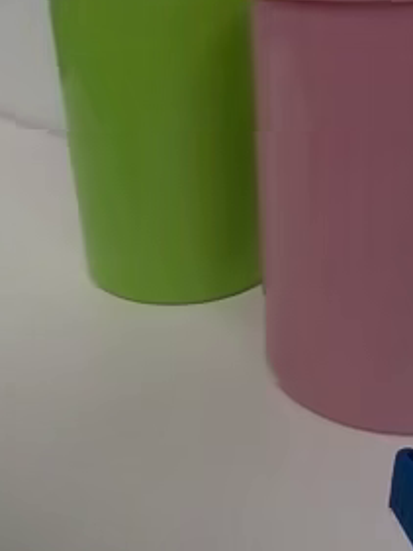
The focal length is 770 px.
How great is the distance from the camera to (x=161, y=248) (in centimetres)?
52.3

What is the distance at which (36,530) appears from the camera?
0.357 metres

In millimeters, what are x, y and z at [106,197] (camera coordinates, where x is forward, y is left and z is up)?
(520, 68, 53)

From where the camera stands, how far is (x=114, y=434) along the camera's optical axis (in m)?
0.420

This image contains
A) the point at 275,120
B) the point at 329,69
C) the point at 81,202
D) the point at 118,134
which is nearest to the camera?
the point at 329,69

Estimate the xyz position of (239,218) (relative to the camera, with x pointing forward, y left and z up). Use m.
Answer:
(0.532, -0.021, 0.039)

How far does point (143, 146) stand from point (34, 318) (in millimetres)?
145

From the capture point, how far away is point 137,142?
48.9cm

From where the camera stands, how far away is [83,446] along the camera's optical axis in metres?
0.412

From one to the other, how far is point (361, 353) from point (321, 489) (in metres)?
0.069

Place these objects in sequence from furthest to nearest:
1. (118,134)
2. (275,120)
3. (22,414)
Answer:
(118,134)
(22,414)
(275,120)

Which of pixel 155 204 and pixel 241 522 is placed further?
pixel 155 204

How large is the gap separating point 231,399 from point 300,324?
6.3 cm

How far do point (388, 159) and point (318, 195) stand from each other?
39mm

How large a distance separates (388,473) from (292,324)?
0.088 metres

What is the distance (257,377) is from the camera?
1.524ft

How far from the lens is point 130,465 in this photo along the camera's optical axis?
39.7 cm

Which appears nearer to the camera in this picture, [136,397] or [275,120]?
[275,120]

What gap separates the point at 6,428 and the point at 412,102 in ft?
0.881

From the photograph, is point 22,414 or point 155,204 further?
point 155,204

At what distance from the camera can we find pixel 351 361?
15.92 inches

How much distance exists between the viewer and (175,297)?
0.541 meters

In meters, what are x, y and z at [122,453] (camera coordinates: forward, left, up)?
(0.405, 0.045, -0.094)
